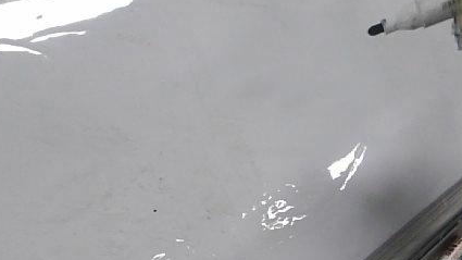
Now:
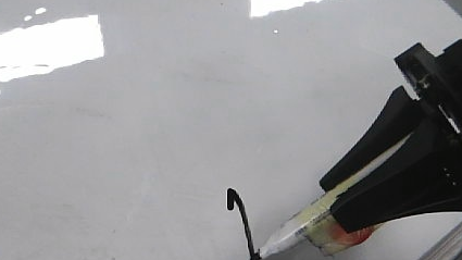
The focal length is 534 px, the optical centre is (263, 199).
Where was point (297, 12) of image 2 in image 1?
out of view
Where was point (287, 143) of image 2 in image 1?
[323, 67]
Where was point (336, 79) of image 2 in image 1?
[371, 2]
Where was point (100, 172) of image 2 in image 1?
[143, 96]
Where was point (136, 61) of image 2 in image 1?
out of view
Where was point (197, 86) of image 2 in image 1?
[232, 11]
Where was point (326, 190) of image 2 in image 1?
moved
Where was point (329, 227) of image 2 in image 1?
moved
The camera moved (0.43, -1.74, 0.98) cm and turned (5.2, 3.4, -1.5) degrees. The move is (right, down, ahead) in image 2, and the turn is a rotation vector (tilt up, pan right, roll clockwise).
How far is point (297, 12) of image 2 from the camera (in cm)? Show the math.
Same point in image 1: out of view, so can't triangulate
Estimated depth ~ 41.4 cm
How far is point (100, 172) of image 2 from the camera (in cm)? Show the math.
Same point in image 1: (143, 96)
Lens distortion: small
Corrected for the turn = (143, 96) rotated by (-5.2, -3.4, 1.5) degrees = (113, 141)
Disparity in y = 141 - 172 = -31 px
Pixels from centre = 141 - 199 = -58 px
Depth = (focal length * move down - pixels from centre * move ahead) / disparity = (534 * (-1.74) - (-58) * 0.98) / (-31) = (-929.16 - (-56.84)) / (-31) = -872.32 / (-31) = 28.1 cm
